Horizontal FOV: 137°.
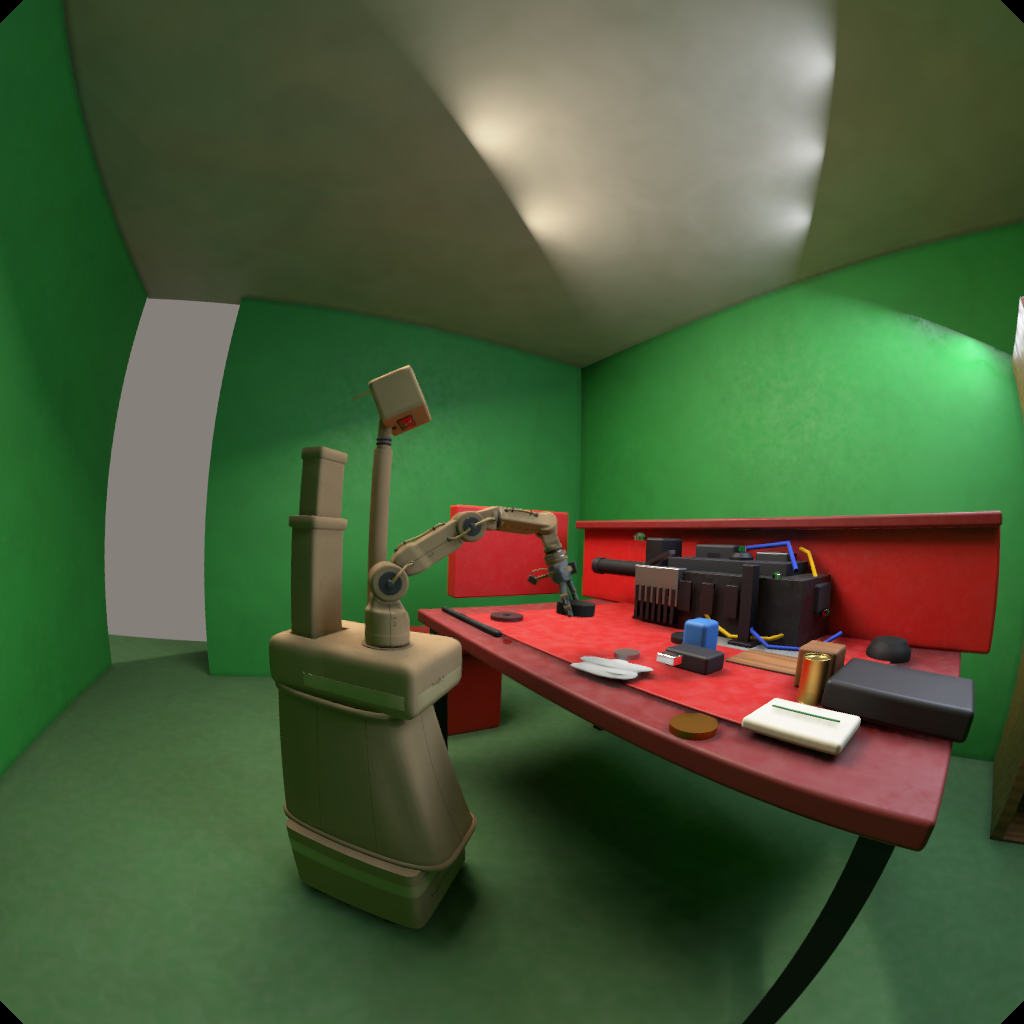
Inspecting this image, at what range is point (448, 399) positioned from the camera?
3127 millimetres

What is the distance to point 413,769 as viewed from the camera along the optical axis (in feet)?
2.641

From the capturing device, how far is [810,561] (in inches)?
44.53

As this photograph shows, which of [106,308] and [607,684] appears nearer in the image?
[607,684]

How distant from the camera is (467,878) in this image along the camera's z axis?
931 mm

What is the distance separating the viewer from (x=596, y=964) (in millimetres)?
589

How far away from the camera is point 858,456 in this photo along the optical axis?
1.697 metres

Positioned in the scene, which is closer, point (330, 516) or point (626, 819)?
point (330, 516)

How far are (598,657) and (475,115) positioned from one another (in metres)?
1.905

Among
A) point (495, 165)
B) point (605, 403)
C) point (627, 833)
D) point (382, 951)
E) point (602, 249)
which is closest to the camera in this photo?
point (382, 951)

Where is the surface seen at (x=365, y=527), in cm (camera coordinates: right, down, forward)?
(-99.9, 10.6, 279.3)

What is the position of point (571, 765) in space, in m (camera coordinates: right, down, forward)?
(0.267, 1.139, 1.673)

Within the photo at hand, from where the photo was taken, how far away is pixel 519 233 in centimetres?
191.3

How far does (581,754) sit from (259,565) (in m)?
2.212

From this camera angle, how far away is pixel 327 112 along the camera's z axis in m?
1.014

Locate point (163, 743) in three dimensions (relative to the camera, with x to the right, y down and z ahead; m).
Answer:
(-1.580, 1.049, 1.271)

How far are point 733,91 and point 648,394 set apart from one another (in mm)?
2332

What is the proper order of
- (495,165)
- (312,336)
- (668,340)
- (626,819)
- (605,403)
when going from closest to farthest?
(626,819), (495,165), (312,336), (668,340), (605,403)

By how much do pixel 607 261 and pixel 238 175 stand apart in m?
2.008

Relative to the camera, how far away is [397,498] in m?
2.915

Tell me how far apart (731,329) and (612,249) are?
3.345 feet

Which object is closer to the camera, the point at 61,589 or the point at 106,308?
the point at 61,589

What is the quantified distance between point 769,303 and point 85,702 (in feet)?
15.212
